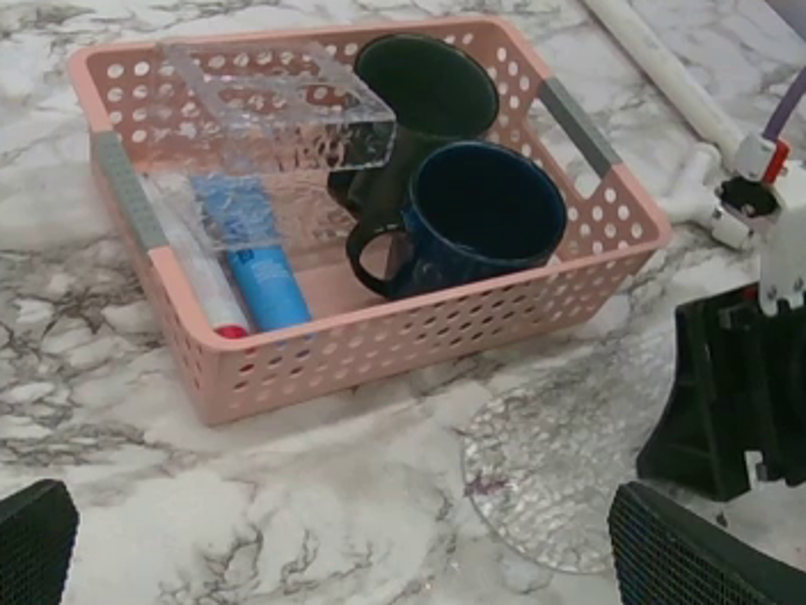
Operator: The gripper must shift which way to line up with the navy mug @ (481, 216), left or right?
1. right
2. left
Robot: 1
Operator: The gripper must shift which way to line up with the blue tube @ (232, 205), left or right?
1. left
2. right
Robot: 1
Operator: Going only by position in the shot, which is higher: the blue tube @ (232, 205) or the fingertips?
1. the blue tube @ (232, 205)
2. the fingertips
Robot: 1
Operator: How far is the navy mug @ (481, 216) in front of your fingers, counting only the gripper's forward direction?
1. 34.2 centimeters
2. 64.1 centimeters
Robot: 1
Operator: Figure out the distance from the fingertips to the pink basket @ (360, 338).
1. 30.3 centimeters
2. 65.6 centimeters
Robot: 1
